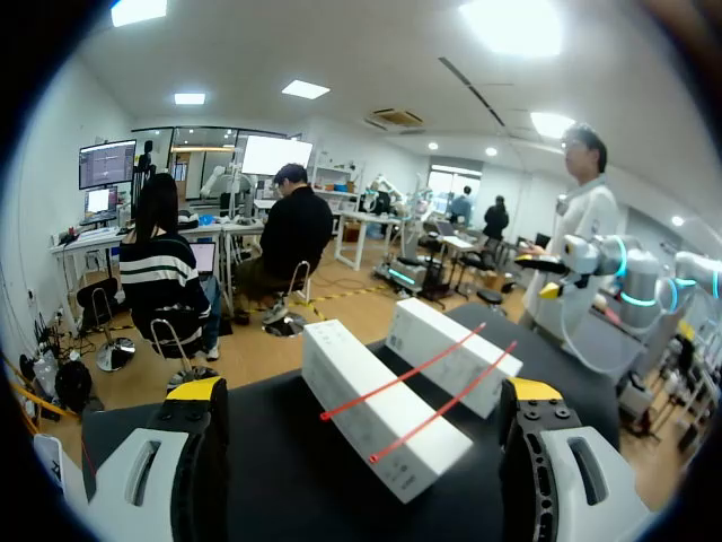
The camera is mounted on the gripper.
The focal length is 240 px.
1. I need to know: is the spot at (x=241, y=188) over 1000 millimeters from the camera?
Yep.
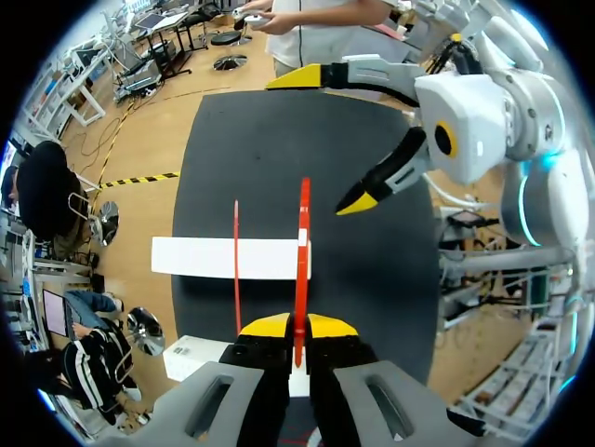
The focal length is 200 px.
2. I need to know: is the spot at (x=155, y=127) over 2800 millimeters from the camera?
Nope.
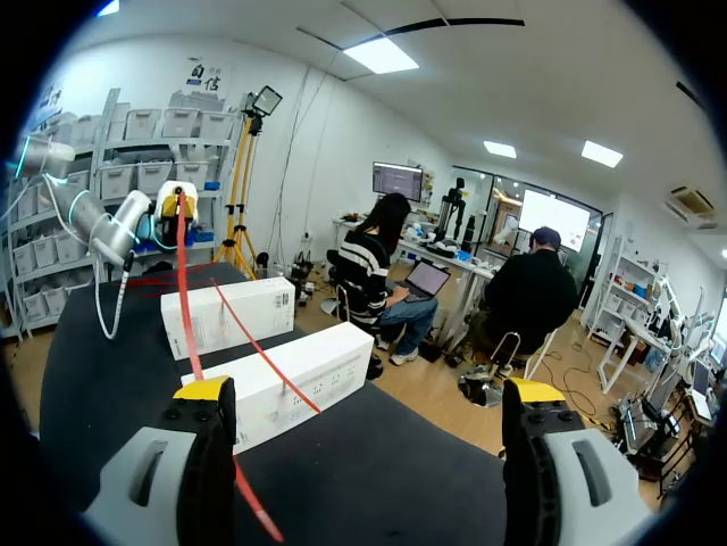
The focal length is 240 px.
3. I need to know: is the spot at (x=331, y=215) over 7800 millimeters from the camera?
Nope.
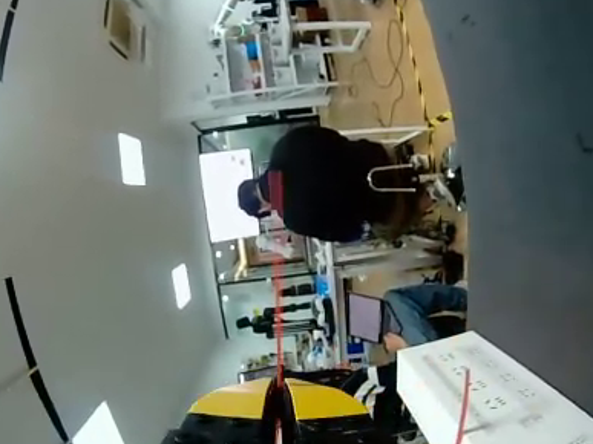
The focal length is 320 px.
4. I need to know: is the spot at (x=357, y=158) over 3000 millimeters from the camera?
Nope.
